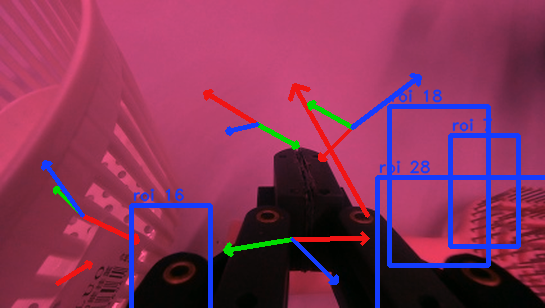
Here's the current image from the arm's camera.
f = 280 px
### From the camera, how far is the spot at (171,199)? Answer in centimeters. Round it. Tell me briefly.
Maybe 12 cm.

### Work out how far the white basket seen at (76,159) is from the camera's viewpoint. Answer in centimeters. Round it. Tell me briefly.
Maybe 5 cm.

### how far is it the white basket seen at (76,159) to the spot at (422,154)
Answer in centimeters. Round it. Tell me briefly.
roughly 17 cm

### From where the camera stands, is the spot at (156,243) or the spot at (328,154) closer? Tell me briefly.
That's the spot at (156,243).

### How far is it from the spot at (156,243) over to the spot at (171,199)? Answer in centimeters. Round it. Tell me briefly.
I'd say 2 cm.

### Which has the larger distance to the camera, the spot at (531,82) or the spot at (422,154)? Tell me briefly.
I'd go with the spot at (531,82).

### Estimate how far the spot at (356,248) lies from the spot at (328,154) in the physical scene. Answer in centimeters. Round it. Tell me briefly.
Around 11 cm, point to point.

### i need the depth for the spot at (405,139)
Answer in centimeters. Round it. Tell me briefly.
It's 17 cm away.

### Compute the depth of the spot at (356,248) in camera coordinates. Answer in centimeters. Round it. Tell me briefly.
It's 6 cm away.

